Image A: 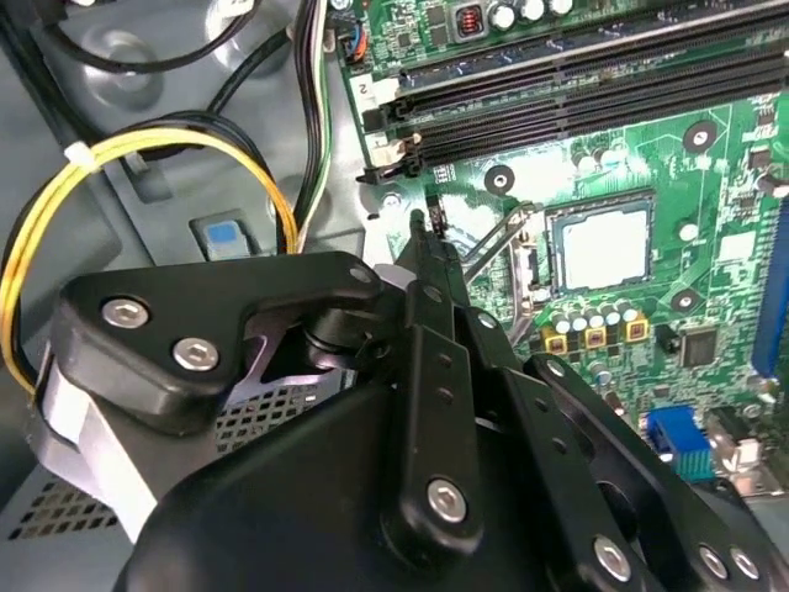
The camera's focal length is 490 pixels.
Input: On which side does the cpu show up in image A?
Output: Right.
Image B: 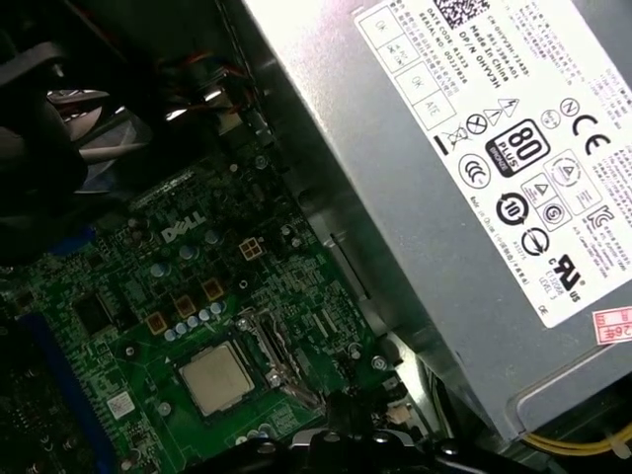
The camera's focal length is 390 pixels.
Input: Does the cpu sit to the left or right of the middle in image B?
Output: Left.
